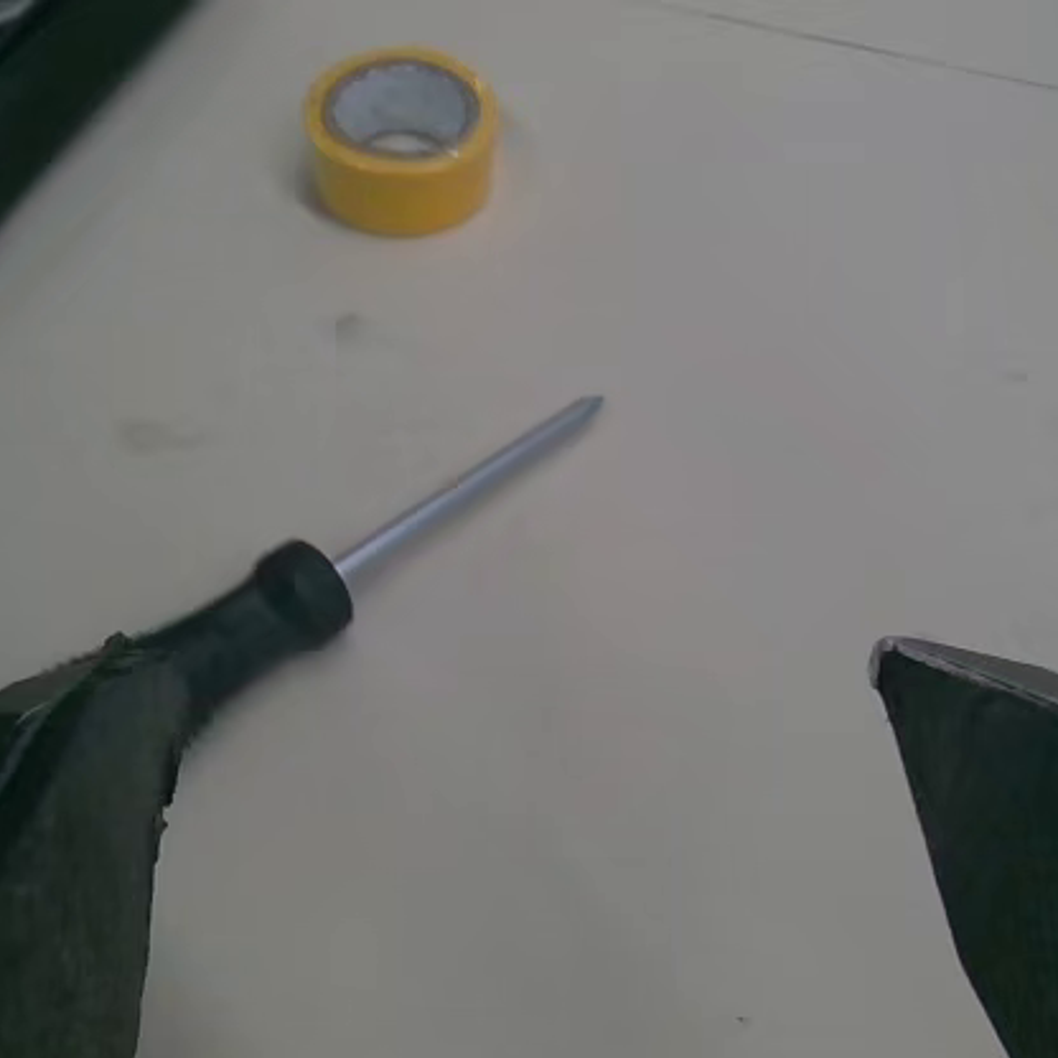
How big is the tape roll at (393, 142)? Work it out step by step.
Physical size ≈ 4.6 cm
Edge pixels: (314, 142), (494, 142)
Apparent size = 494 - 314 = 180 px
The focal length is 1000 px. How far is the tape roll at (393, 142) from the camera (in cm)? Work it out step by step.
Distance = focal length × physical size / apparent size = 1000 × 4.6 / 180 = 25.6 cm
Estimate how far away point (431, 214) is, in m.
0.257
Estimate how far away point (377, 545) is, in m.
0.208
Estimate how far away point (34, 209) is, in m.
0.265
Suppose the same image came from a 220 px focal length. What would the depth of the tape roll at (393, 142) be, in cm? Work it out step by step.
Distance = focal length × physical size / apparent size = 220 × 4.6 / 180 = 5.6 cm
